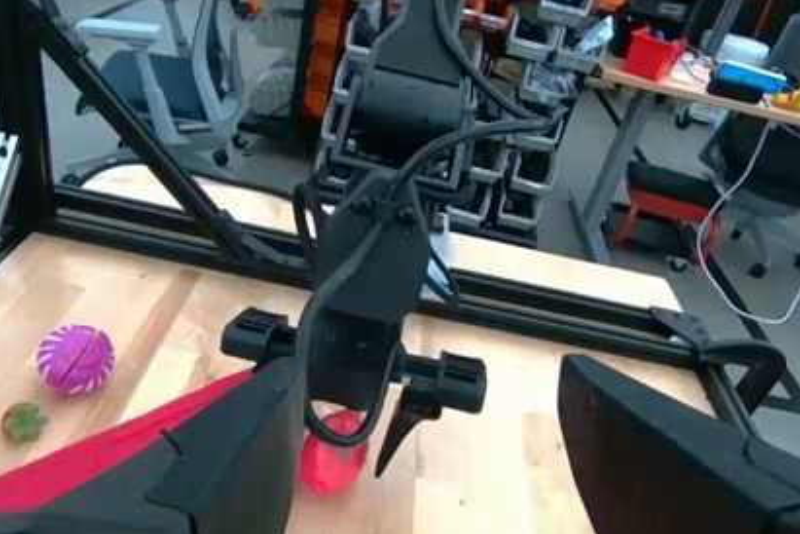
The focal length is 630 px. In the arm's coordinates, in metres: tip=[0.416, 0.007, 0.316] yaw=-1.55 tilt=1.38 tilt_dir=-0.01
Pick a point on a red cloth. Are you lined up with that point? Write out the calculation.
Red cloth: at (61, 472)
Spot straight below the gripper: below the image
Error right in the image ~ -0.174 m
Error up in the image ~ 0.212 m
Image right, in the arm's axes = (cos(yaw), sin(yaw)) = (cos(-1.55), sin(-1.55)) = (0.021, -1.000)
Image up, in the arm's axes = (-sin(yaw), cos(yaw)) = (1.000, 0.021)
Move = error right * image right + error up * image up = -0.174 * (0.021, -1.000) + 0.212 * (1.000, 0.021) = (0.208, 0.178) m
Goal = tip + move = (0.416, 0.007) + (0.208, 0.178) = (0.624, 0.185) m
Length of the move = sqrt(0.208**2 + 0.178**2) = 0.274 m
Lined up (within 0.02 m)? 0.274 >= 0.02, so no
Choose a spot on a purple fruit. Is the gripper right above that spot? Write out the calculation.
Purple fruit: at (74, 351)
Spot straight below the gripper: below the image
Error right in the image ~ -0.192 m
Error up in the image ~ 0.290 m
Image right, in the arm's axes = (cos(yaw), sin(yaw)) = (cos(-1.55), sin(-1.55)) = (0.021, -1.000)
Image up, in the arm's axes = (-sin(yaw), cos(yaw)) = (1.000, 0.021)
Move = error right * image right + error up * image up = -0.192 * (0.021, -1.000) + 0.290 * (1.000, 0.021) = (0.286, 0.198) m
Goal = tip + move = (0.416, 0.007) + (0.286, 0.198) = (0.702, 0.205) m
Length of the move = sqrt(0.286**2 + 0.198**2) = 0.348 m
Lined up (within 0.02 m)? 0.348 >= 0.02, so no
